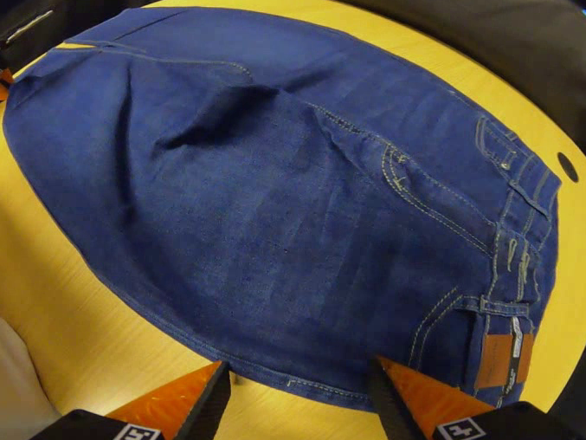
Estimate the camera's range to the jeans seen at (280,207).

~6.6 inches

For this image, determine the depth of point (234,216).

~6.5 inches

11 inches — is point (393,185) closer than that to the camera? True or false?

True

How far does the camera sit from point (361,269)?

~6.2 inches

Estimate depth: point (221,63).

~9.1 inches

Quick check: how far is point (333,365) from the jeans seen at (280,207)?

~4.3 inches

What's the z-distance of point (524,243) from the camera?

~6.6 inches

